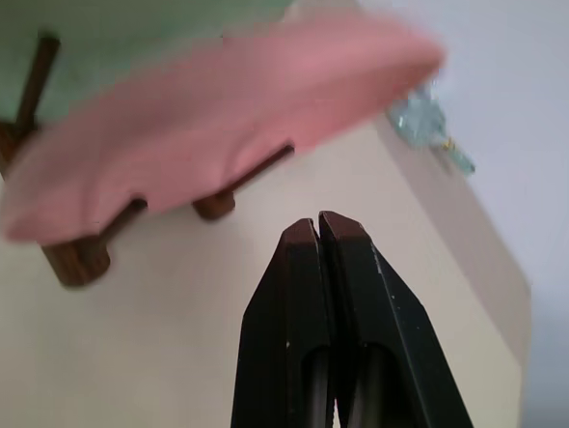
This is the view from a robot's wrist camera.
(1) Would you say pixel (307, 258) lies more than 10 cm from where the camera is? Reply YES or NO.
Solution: NO
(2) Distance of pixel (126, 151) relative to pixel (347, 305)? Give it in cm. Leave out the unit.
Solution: 5.7
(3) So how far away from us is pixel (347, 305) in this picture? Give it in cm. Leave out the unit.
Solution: 6.4
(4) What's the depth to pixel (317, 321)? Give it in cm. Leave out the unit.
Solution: 6.2
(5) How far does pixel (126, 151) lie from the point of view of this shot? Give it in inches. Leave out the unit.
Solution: 3.3
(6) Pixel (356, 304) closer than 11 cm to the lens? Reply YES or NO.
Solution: YES
